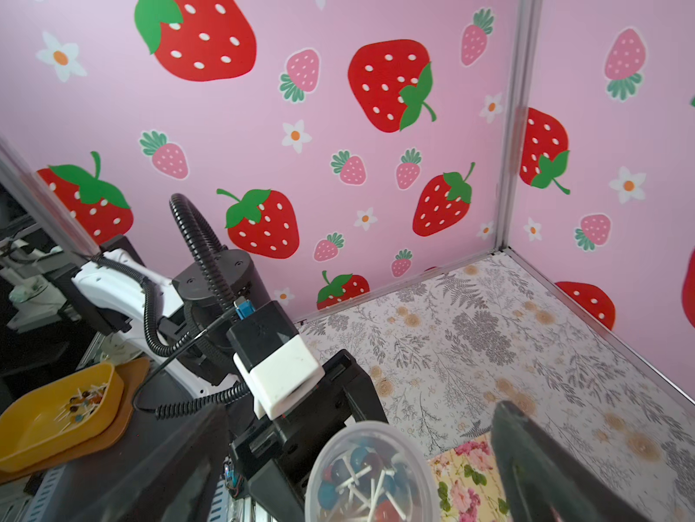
Let me know the depth of the point at x=297, y=289. -> Around 33.2 inches.
Let me know the depth of the point at x=135, y=49. -> Around 19.6 inches.
Let me know the depth of the point at x=656, y=251. -> Around 19.5 inches.
Let me know the depth of the point at x=477, y=403. -> Around 22.4 inches.
Let me know the depth of the point at x=460, y=142. -> Around 28.3 inches.
Let me know the depth of the point at x=341, y=86. -> Around 23.5 inches.
